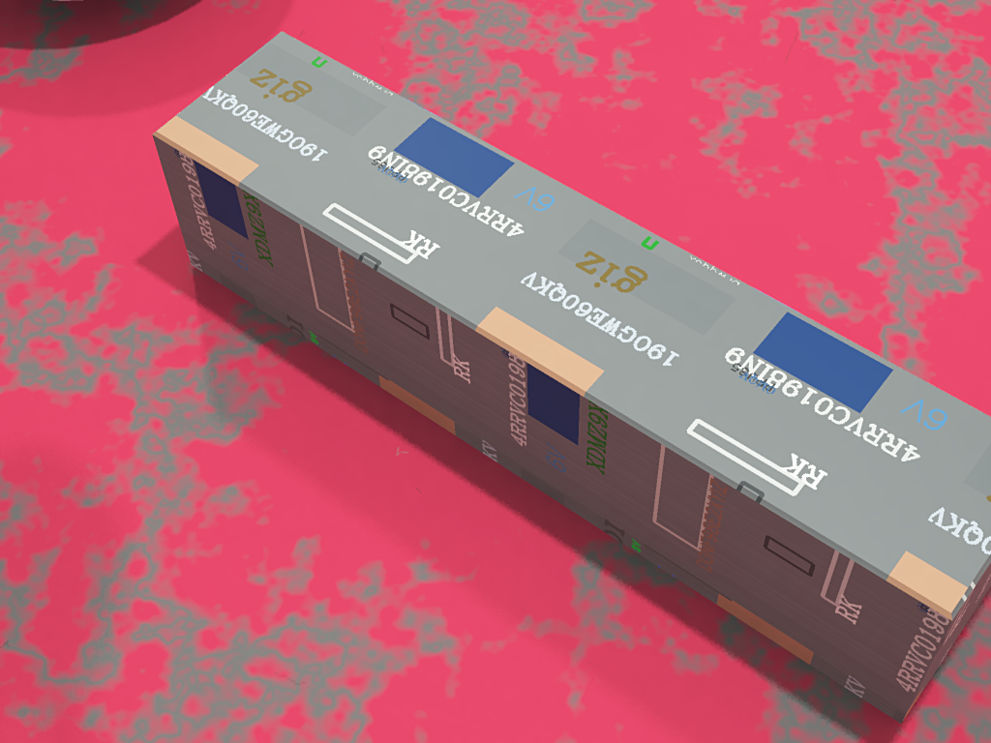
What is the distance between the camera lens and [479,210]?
0.314 metres

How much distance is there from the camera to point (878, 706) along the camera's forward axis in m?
0.294

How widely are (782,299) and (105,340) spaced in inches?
6.46

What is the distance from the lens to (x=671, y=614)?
0.309m

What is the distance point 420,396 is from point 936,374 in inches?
4.73

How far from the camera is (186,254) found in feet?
1.218

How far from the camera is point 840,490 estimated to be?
27.1 centimetres

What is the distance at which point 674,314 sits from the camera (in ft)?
0.972

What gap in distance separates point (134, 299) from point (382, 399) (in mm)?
70

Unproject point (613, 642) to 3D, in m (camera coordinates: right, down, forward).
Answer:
(0.024, 0.056, 0.306)

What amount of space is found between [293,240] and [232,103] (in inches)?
1.53

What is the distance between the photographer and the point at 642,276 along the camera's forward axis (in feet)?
0.992

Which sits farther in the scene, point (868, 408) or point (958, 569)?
point (868, 408)

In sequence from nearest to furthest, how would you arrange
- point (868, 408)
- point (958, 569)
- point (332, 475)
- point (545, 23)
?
1. point (958, 569)
2. point (868, 408)
3. point (332, 475)
4. point (545, 23)

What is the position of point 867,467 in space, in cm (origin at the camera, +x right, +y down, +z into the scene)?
(6.9, 1.8, 27.4)

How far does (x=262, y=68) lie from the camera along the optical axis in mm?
342

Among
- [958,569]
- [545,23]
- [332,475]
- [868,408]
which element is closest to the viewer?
[958,569]

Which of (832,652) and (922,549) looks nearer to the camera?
(922,549)

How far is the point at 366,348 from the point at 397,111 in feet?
0.177

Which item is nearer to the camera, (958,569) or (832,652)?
(958,569)

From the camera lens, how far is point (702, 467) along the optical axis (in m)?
0.276

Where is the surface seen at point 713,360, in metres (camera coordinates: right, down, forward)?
(0.043, -0.002, 0.289)

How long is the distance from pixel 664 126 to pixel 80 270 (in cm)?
15.6
